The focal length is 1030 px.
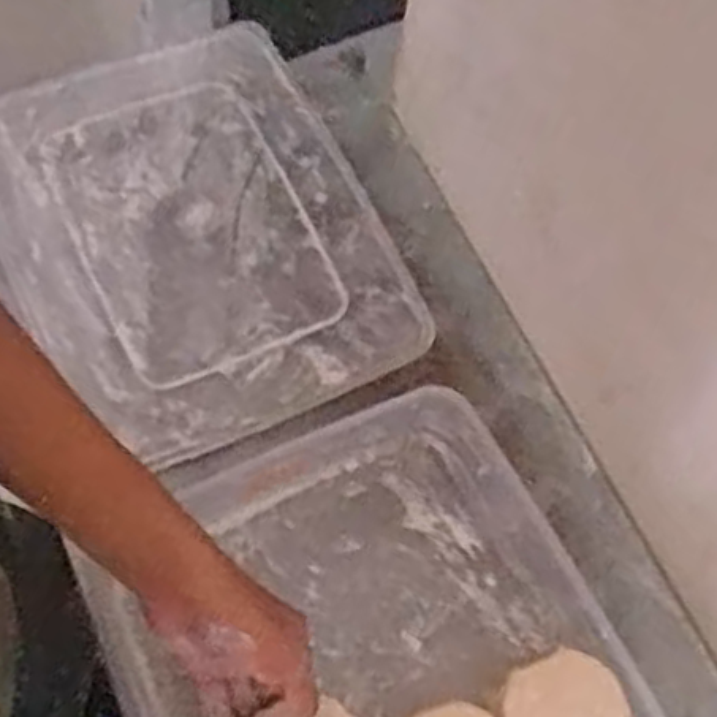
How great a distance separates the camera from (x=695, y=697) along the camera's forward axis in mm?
710

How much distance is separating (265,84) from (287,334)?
232mm

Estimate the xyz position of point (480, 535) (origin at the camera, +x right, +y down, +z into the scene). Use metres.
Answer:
(0.090, 0.130, 0.749)

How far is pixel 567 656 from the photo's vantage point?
66.5 centimetres

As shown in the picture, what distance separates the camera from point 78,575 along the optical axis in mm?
702

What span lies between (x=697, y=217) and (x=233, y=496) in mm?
355

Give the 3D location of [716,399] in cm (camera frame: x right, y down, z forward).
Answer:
(22.1, 2.5, 62.8)

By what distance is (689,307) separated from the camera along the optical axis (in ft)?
2.021

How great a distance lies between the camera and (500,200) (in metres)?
0.783

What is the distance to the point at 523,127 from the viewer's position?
0.713 metres

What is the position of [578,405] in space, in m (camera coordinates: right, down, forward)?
(0.169, 0.037, 0.785)

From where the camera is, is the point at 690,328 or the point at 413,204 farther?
the point at 413,204

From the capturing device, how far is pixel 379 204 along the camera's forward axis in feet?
2.854

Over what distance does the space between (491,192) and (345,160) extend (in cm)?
14.7

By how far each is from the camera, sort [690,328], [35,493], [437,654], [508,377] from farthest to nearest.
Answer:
[508,377]
[437,654]
[690,328]
[35,493]

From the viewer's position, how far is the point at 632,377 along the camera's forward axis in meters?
0.713

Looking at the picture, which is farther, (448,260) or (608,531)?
(448,260)

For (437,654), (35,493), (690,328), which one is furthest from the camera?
(437,654)

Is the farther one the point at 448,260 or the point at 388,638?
the point at 448,260

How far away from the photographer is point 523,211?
76.1cm

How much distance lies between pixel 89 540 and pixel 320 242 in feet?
1.218

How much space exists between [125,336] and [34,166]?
16.8 cm

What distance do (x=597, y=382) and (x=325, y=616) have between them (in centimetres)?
26.1
